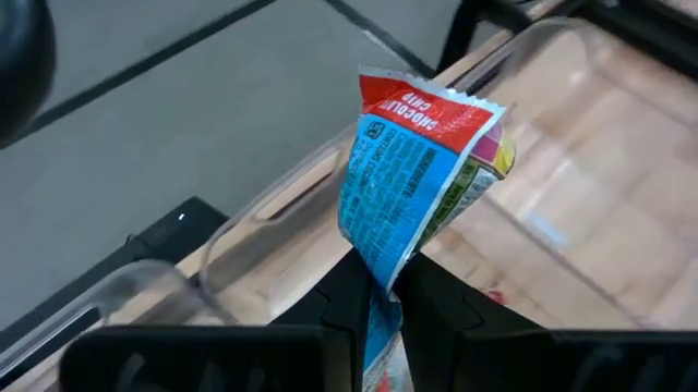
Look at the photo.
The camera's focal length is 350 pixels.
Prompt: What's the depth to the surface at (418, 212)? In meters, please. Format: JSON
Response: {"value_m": 0.077}

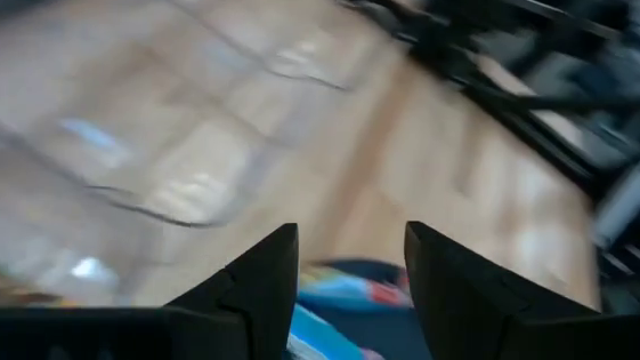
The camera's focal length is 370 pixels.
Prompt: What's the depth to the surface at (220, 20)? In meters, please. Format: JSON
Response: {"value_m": 0.434}

